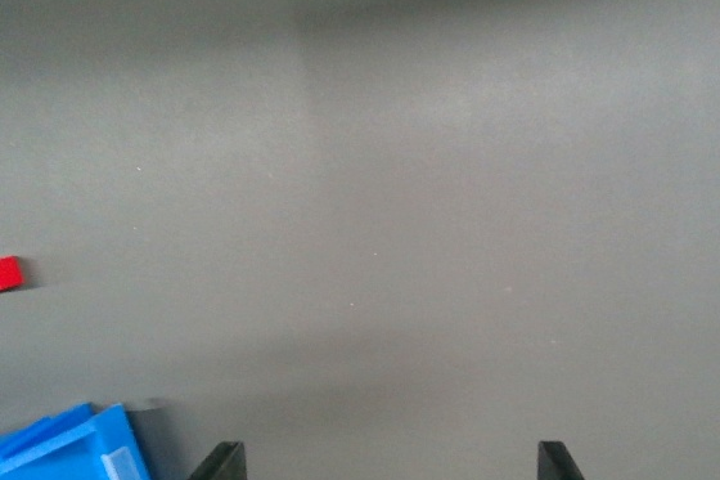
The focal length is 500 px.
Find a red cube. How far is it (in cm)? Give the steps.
Location: (9, 272)
Opposite edges: (12, 256), (12, 288)
Span in pixels = 288 - 256 = 32 px
Actual span: about 3.9 cm
Depth = focal length * actual span / span in pixels = 500 * 3.9 / 32 = 60.9 cm
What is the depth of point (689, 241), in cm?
58.1
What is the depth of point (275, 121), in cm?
55.9
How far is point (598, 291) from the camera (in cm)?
59.6
